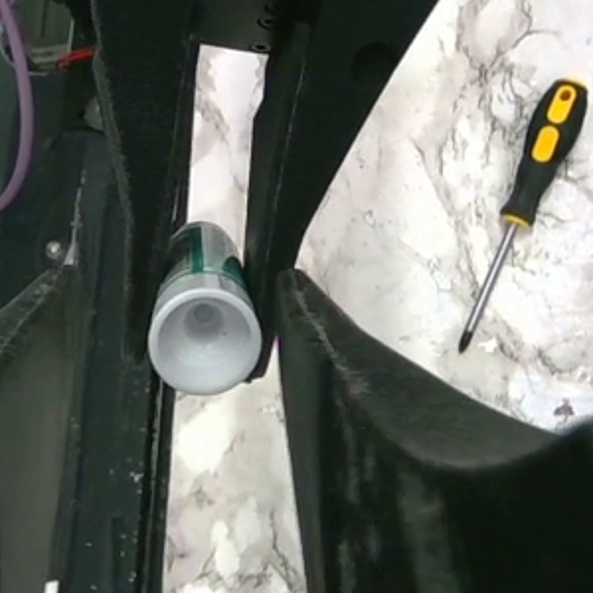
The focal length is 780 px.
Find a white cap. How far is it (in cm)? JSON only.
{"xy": [206, 333], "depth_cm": 14.8}
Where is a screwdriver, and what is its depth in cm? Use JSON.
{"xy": [552, 131], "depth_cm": 40.6}
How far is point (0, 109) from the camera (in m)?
0.572
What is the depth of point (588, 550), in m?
0.036
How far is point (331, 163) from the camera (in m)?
0.144
